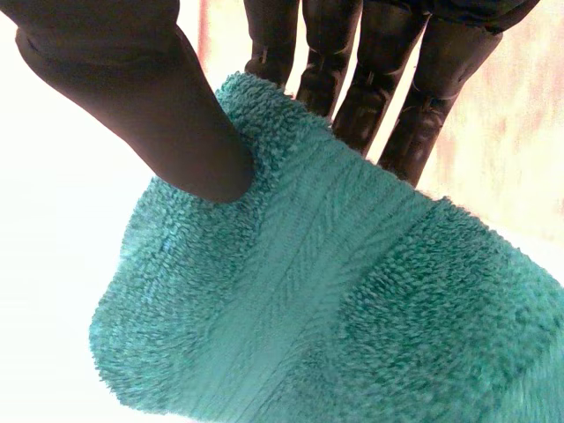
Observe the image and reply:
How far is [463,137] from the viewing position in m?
0.543

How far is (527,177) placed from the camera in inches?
21.04

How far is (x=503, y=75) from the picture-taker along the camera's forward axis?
1.674ft

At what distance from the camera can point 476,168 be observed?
0.547 m

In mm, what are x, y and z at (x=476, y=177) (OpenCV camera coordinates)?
(315, -50, 550)

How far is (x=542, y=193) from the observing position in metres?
0.533

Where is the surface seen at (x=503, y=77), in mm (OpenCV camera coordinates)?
(334, -194, 511)

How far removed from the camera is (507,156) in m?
0.535

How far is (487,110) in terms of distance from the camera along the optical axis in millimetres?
526

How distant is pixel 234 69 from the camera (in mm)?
793

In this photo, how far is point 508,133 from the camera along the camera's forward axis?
1.732 ft
